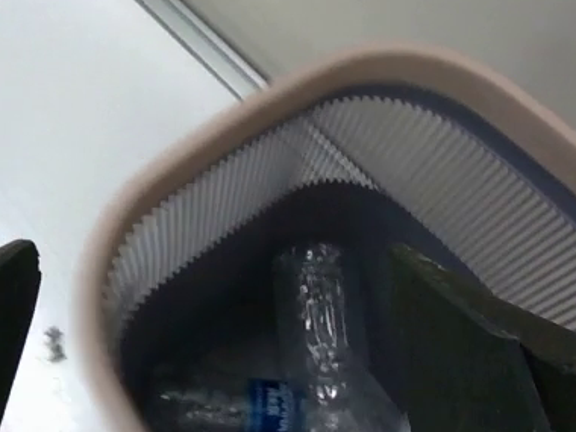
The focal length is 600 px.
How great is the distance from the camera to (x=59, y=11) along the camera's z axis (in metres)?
0.666

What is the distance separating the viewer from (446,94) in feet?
1.066

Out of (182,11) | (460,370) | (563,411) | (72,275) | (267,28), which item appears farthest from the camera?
(182,11)

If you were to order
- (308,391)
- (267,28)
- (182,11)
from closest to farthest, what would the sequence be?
1. (308,391)
2. (267,28)
3. (182,11)

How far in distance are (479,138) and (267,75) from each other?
1.310ft

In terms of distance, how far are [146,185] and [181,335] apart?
0.828 ft

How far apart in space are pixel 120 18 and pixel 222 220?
1.476 ft

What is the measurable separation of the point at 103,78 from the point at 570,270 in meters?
0.500

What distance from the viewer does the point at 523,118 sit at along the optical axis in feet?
1.017

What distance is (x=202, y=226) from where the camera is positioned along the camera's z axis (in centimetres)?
32.3

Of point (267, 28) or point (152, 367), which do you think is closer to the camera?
point (152, 367)

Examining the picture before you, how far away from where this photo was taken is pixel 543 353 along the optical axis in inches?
3.28

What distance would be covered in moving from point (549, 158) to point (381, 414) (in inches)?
9.11

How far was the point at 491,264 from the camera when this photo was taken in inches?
14.91

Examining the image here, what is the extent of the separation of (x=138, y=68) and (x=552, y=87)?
0.423 metres

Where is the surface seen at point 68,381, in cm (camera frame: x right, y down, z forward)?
(-18.4, 13.9, 49.1)

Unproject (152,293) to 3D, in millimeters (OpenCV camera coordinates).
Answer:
(-77, 43, 333)

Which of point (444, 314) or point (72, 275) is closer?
point (444, 314)

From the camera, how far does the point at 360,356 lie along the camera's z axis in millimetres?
443

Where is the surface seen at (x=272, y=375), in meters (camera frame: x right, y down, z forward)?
(-0.015, 0.135, 0.517)

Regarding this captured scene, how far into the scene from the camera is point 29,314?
14.1 centimetres

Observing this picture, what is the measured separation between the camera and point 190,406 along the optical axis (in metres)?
0.457

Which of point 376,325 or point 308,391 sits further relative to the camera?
point 376,325
